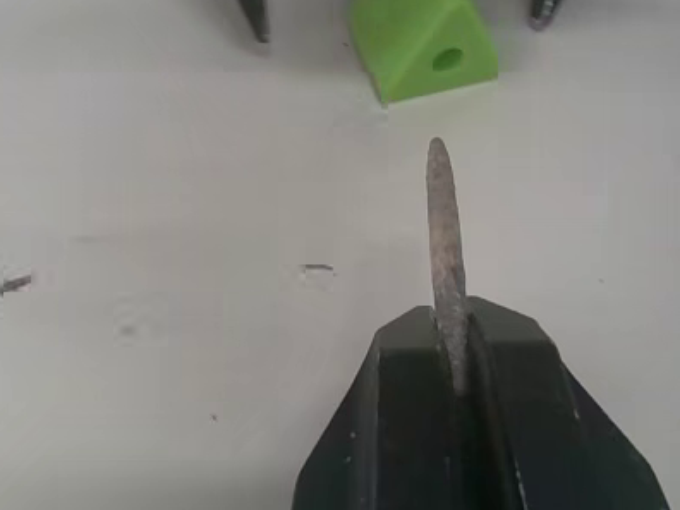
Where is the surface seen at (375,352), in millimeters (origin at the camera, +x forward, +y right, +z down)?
(79, 4, 11)

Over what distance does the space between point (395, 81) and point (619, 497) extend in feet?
0.39

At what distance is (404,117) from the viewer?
165 mm

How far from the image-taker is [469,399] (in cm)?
7.7

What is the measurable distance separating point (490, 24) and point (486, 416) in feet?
0.44

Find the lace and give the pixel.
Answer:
[440,237]

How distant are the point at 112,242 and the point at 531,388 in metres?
0.11

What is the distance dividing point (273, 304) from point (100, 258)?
40 mm

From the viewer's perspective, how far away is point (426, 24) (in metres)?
0.15

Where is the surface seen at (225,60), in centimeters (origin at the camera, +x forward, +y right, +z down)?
(17.2, -2.8, -4.8)

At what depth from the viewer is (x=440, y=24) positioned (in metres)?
0.15

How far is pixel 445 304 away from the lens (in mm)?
90

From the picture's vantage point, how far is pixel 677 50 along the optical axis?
0.17m

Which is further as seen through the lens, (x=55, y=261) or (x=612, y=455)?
(x=55, y=261)

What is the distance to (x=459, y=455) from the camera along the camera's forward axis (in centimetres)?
6.3

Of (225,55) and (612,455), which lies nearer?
(612,455)

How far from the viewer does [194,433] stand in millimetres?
131
